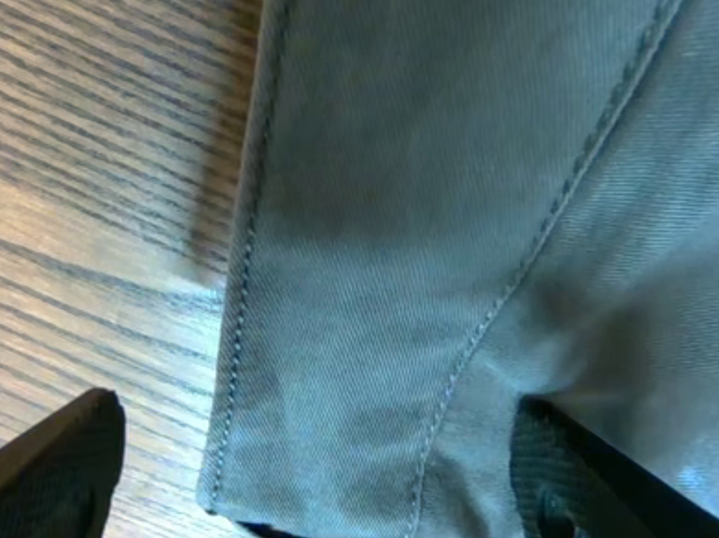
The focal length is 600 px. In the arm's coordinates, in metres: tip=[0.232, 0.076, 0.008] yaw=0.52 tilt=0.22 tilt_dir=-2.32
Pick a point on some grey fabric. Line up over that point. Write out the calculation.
Grey fabric: at (576, 199)
Going straight down, the gripper lands at: (335, 355)
Error right in the picture ~ 0.034 m
Error up in the picture ~ 0.036 m
Picture right, in the arm's axes = (cos(yaw), sin(yaw)) = (cos(0.52), sin(0.52)) = (0.868, 0.497)
Picture up, in the arm's axes = (-sin(yaw), cos(yaw)) = (-0.497, 0.868)
Move = error right * picture right + error up * picture up = 0.034 * (0.868, 0.497) + 0.036 * (-0.497, 0.868) = (0.012, 0.048) m
Target = tip + move = (0.232, 0.076) + (0.012, 0.048) = (0.244, 0.124) m
Length of the move = sqrt(0.012**2 + 0.048**2) = 0.049 m
Already lined up (within 0.02 m)? 0.049 >= 0.02, so no
